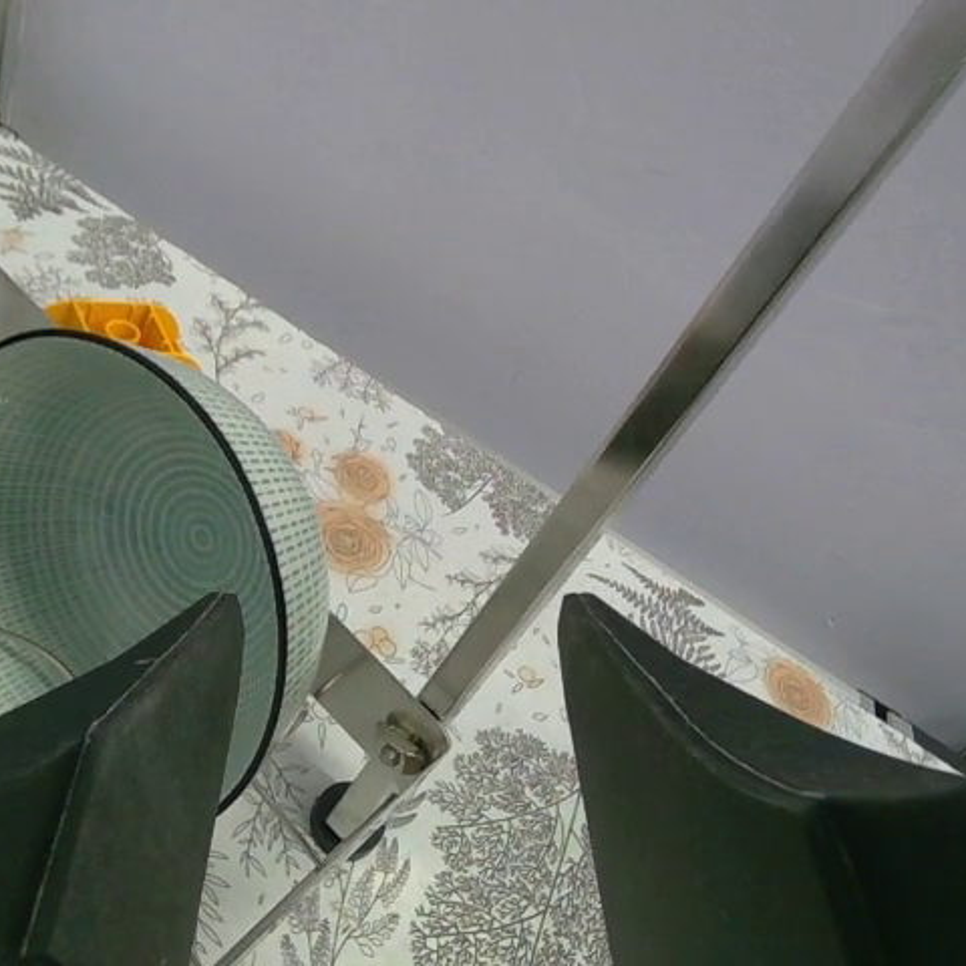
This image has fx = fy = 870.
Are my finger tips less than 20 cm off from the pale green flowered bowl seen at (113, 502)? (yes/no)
Yes.
